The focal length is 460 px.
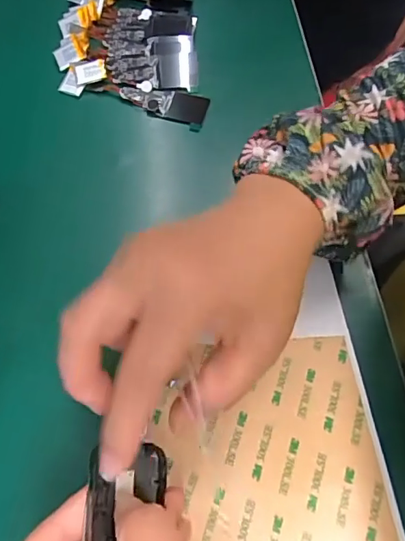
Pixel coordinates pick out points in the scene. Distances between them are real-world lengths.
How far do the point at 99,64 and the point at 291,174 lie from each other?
0.20 metres

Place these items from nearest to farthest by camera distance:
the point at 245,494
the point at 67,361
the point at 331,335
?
the point at 67,361, the point at 245,494, the point at 331,335

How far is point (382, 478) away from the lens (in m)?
0.27

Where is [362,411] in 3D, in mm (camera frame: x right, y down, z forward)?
(83, 71, 276)

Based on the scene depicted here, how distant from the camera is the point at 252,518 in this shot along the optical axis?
0.25 meters

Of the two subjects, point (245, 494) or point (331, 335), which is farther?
point (331, 335)

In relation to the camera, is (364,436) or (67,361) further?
(364,436)

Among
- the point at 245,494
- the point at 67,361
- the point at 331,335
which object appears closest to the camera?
the point at 67,361

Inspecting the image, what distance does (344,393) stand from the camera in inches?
10.99

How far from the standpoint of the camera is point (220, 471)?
0.26m

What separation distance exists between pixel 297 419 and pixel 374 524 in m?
0.05

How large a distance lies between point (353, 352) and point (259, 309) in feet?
0.36

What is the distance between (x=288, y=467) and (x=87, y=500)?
10.6cm

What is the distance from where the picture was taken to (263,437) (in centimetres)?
26.7

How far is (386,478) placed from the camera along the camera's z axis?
266 mm

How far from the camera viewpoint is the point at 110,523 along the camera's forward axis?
207mm

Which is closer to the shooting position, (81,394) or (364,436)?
(81,394)

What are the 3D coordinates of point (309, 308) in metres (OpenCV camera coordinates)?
(0.062, 0.019, 0.293)

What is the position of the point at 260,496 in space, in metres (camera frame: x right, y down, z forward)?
(0.026, 0.107, 0.258)

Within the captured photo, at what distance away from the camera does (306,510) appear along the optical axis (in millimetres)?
258

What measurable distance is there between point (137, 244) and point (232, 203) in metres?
0.06

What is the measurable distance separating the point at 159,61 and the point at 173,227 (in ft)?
0.61

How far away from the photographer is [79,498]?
0.681 feet
